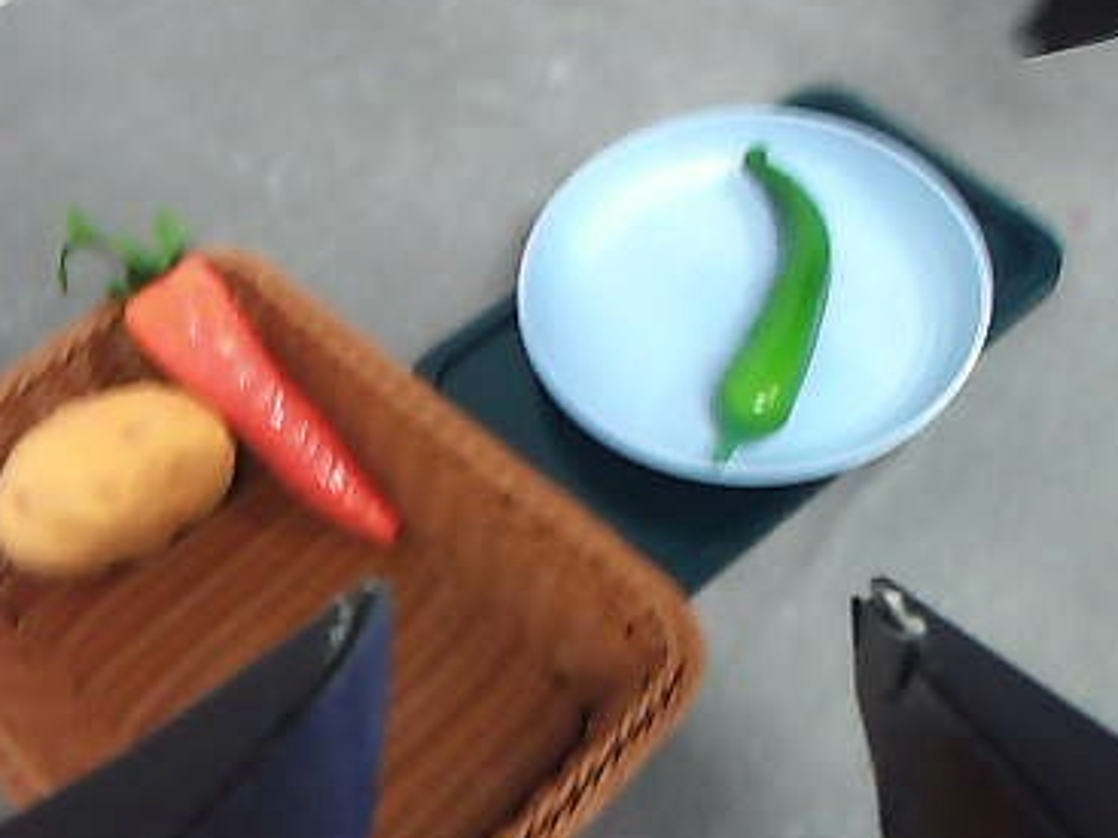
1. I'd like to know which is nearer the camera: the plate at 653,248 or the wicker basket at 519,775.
When the plate at 653,248 and the wicker basket at 519,775 are compared by distance to the camera, the closer is the wicker basket.
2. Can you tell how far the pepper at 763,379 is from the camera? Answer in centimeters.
Measured from the camera, the pepper at 763,379 is 57.2 cm away.
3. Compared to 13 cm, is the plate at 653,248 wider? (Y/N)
Y
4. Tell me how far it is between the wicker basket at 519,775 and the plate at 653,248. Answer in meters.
Taking depth into account, the wicker basket at 519,775 and the plate at 653,248 are 0.554 m apart.
